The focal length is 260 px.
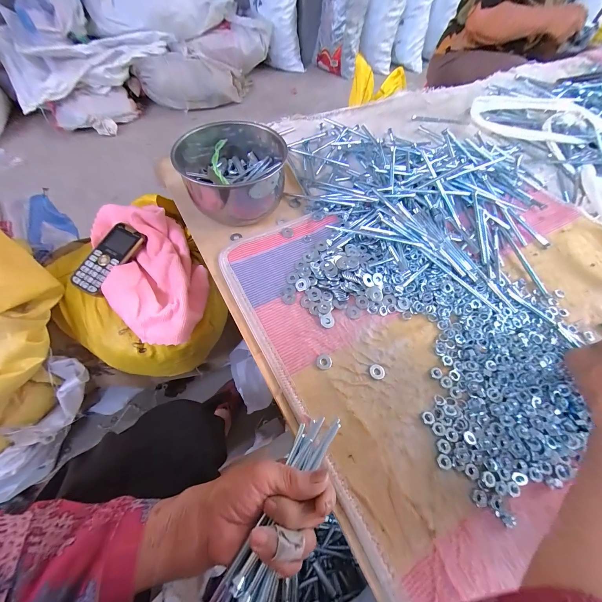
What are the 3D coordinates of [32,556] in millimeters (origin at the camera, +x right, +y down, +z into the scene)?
(-227, 216, 220)

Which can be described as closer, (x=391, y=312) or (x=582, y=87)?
(x=391, y=312)

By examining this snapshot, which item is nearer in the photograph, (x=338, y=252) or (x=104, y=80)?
(x=338, y=252)

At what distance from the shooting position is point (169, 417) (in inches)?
13.20

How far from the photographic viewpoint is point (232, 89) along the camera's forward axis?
1.554m

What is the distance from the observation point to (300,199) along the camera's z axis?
0.469m

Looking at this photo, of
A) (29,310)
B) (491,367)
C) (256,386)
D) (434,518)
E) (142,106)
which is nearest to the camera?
(434,518)

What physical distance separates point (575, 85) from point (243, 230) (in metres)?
1.108

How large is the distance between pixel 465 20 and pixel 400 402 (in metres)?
1.709

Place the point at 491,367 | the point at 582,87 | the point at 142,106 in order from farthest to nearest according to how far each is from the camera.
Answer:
the point at 142,106
the point at 582,87
the point at 491,367

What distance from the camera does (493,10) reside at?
1.042m

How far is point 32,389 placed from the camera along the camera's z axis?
45.2 centimetres

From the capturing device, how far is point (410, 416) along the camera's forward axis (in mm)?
294

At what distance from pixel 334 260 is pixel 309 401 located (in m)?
0.199

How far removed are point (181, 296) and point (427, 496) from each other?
0.390 m

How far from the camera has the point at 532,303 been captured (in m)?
0.379

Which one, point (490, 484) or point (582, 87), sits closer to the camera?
point (490, 484)

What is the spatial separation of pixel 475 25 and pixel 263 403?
1.721m

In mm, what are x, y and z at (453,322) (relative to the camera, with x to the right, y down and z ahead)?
(206, 30, 354)

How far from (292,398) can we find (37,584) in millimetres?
245

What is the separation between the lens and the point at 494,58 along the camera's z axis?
46.33 inches

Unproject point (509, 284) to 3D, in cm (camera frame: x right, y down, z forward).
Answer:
(31.3, -2.5, 39.1)

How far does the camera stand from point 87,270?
0.411m
